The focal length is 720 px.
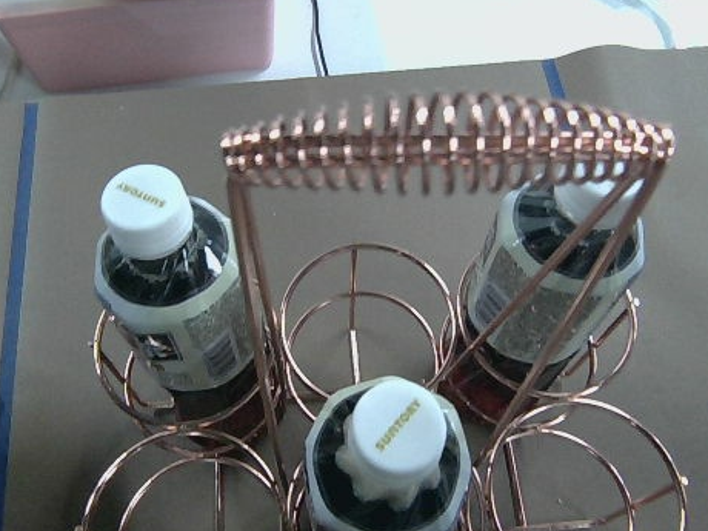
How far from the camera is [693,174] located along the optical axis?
0.530 meters

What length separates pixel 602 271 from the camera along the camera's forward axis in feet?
0.648

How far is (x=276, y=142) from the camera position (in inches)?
5.50

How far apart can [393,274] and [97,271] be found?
0.239 metres

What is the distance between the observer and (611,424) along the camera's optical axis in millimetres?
443

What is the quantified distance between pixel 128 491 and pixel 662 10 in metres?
0.680

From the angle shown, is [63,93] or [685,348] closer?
[685,348]

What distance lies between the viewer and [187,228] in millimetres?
265

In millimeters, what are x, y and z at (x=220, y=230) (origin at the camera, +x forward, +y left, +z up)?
(290, 54, 14)

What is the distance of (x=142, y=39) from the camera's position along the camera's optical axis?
24.27 inches

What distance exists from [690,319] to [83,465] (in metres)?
0.395

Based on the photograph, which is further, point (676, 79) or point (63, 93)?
point (63, 93)

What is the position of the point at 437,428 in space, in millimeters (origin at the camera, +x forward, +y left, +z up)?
(227, -27, -52)

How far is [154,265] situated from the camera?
0.270m

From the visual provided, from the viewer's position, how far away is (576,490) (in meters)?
0.424

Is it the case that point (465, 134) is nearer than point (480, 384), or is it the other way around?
point (465, 134)

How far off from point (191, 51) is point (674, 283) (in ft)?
1.453
